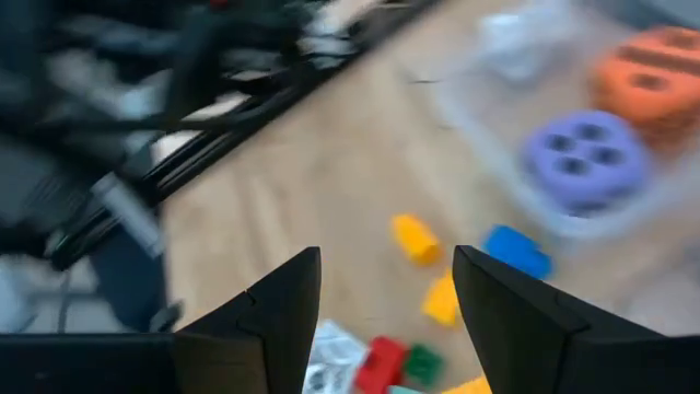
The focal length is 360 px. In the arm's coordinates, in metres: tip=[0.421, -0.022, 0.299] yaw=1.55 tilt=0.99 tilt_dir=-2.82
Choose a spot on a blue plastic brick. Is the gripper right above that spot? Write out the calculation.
Blue plastic brick: pixel (511, 247)
Where the gripper would land: (504, 361)
Gap right in the image ≈ 0.030 m
Gap up in the image ≈ 0.096 m
Image right, in the arm's axes = (cos(yaw), sin(yaw)) = (cos(1.55), sin(1.55)) = (0.021, 1.000)
Image up, in the arm's axes = (-sin(yaw), cos(yaw)) = (-1.000, 0.021)
Move = gap right * image right + gap up * image up = 0.030 * (0.021, 1.000) + 0.096 * (-1.000, 0.021) = (-0.095, 0.032) m
New position = tip + move = (0.421, -0.022) + (-0.095, 0.032) = (0.326, 0.010) m
Length of the move = sqrt((-0.095)^2 + 0.032^2) = 0.100 m
Lined up (within 0.02 m)? 0.100 >= 0.02, so no
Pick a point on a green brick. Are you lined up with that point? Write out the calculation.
Green brick: pixel (423, 364)
Where the gripper would land: (504, 361)
Gap right in the image ≈ -0.072 m
Gap up in the image ≈ -0.001 m
Image right, in the arm's axes = (cos(yaw), sin(yaw)) = (cos(1.55), sin(1.55)) = (0.021, 1.000)
Image up, in the arm's axes = (-sin(yaw), cos(yaw)) = (-1.000, 0.021)
Move = gap right * image right + gap up * image up = -0.072 * (0.021, 1.000) + (-0.001) * (-1.000, 0.021) = (-0.001, -0.072) m
New position = tip + move = (0.421, -0.022) + (-0.001, -0.072) = (0.420, -0.094) m
Length of the move = sqrt((-0.001)^2 + (-0.072)^2) = 0.072 m
Lined up (within 0.02 m)? 0.072 >= 0.02, so no
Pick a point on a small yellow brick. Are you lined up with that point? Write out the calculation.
Small yellow brick: pixel (417, 240)
Where the gripper would land: (504, 361)
Gap right in the image ≈ -0.060 m
Gap up in the image ≈ 0.120 m
Image right, in the arm's axes = (cos(yaw), sin(yaw)) = (cos(1.55), sin(1.55)) = (0.021, 1.000)
Image up, in the arm's axes = (-sin(yaw), cos(yaw)) = (-1.000, 0.021)
Move = gap right * image right + gap up * image up = -0.060 * (0.021, 1.000) + 0.120 * (-1.000, 0.021) = (-0.121, -0.057) m
New position = tip + move = (0.421, -0.022) + (-0.121, -0.057) = (0.300, -0.079) m
Length of the move = sqrt((-0.121)^2 + (-0.057)^2) = 0.134 m
Lined up (within 0.02 m)? 0.134 >= 0.02, so no
